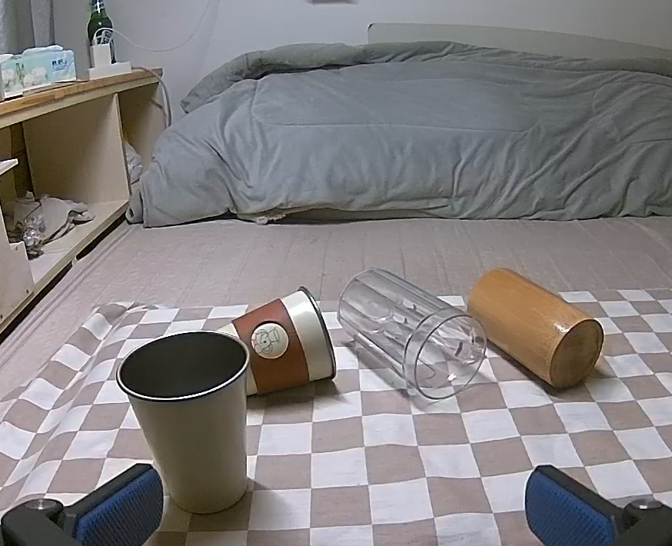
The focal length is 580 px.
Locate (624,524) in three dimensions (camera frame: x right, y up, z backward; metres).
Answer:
(0.055, -0.047, -0.092)

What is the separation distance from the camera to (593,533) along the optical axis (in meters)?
0.101

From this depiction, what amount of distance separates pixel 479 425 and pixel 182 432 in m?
0.236

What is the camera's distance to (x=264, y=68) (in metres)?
1.388

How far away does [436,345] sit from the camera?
0.548 metres

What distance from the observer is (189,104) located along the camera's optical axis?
4.574 ft

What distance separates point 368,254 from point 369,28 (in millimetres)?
770

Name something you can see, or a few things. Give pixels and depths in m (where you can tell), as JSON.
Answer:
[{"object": "clear glass", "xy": [411, 341]}, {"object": "checked cloth", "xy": [422, 467], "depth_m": 0.391}, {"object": "grey duvet", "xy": [499, 144], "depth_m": 1.200}, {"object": "brown sleeve", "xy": [284, 341], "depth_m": 0.462}, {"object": "steel cup", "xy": [191, 421], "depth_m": 0.321}, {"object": "wooden cup", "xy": [534, 326], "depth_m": 0.476}]

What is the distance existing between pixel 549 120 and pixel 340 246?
2.013 feet

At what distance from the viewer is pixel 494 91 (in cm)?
129.9

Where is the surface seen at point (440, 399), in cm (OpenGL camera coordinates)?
(8.9, -10.6, -47.1)

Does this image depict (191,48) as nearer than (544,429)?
No

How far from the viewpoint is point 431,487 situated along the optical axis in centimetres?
37.1

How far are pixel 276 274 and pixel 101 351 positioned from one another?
15.34 inches

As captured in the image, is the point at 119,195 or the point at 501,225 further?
the point at 119,195

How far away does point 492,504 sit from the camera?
13.95 inches

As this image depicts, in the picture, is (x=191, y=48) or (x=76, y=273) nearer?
(x=76, y=273)

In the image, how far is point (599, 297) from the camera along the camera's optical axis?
25.01 inches
